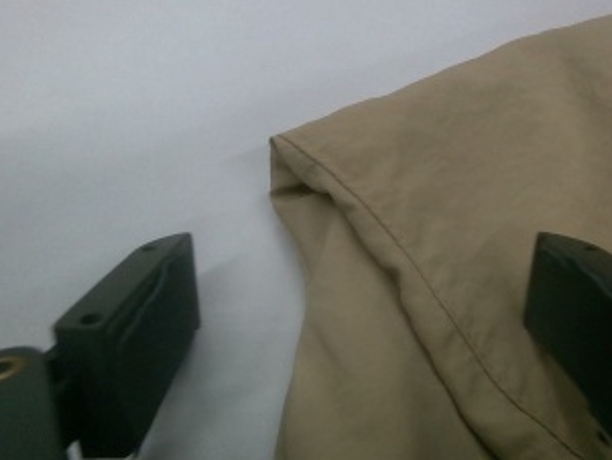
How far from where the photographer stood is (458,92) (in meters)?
0.114

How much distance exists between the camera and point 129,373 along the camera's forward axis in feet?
0.211

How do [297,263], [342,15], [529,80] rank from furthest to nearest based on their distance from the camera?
[342,15]
[529,80]
[297,263]

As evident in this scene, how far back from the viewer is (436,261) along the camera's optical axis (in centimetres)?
9.1

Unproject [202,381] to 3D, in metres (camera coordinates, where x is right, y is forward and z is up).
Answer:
(-0.022, 0.096, -0.033)

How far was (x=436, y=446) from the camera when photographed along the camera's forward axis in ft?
0.282

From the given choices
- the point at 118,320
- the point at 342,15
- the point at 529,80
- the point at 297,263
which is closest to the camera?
the point at 118,320

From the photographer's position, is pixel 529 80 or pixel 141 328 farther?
pixel 529 80

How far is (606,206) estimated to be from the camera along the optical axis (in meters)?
0.102

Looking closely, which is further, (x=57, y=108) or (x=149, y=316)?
(x=57, y=108)

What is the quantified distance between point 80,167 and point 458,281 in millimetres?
104

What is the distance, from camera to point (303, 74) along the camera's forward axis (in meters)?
0.144

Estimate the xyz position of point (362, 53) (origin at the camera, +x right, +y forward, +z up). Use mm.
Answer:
(19, 149, 60)

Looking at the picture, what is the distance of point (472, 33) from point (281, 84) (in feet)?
0.239

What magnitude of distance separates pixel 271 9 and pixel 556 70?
0.325 feet

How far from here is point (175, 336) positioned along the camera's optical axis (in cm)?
8.1

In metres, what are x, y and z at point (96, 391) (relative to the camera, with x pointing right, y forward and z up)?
(-0.029, 0.061, -0.022)

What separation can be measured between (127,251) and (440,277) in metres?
0.076

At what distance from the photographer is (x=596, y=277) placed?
6.8 cm

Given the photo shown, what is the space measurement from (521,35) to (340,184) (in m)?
0.111

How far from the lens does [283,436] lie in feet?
0.298

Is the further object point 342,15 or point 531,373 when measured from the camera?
point 342,15

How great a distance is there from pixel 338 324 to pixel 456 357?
0.023 m
